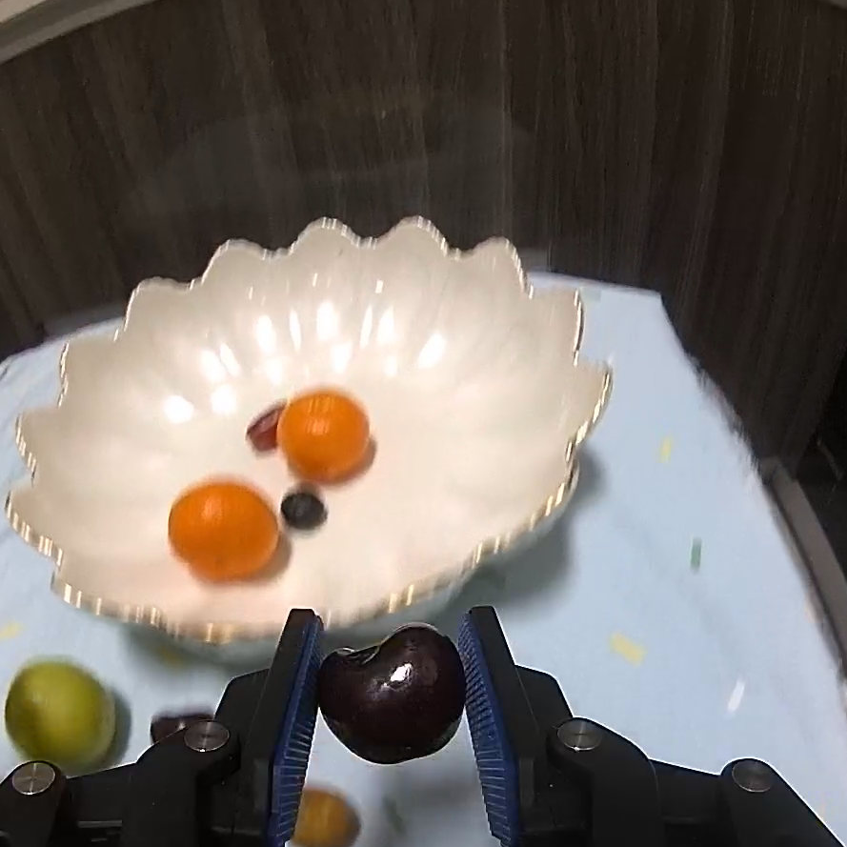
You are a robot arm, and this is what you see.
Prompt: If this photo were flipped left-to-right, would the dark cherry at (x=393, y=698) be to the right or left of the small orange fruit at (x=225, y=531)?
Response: left

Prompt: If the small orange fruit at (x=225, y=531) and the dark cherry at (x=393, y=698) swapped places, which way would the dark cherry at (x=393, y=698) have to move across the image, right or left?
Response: left

